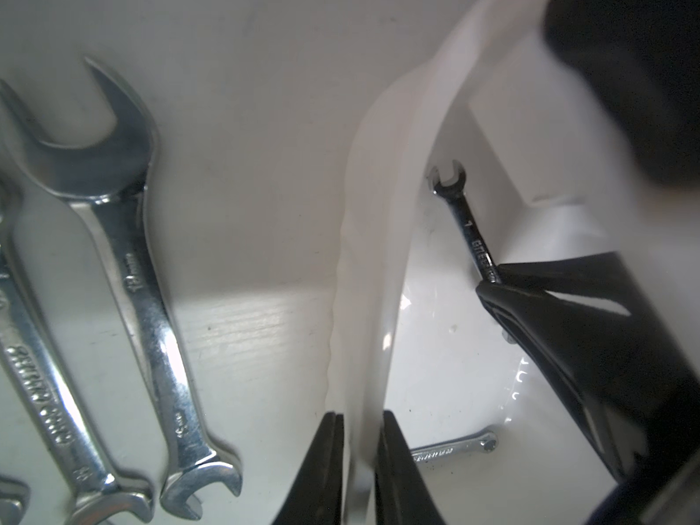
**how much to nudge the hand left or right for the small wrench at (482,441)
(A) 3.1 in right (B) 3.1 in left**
A

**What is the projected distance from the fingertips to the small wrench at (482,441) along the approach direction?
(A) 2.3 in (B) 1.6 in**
A

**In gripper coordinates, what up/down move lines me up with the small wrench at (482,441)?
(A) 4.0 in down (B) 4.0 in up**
A

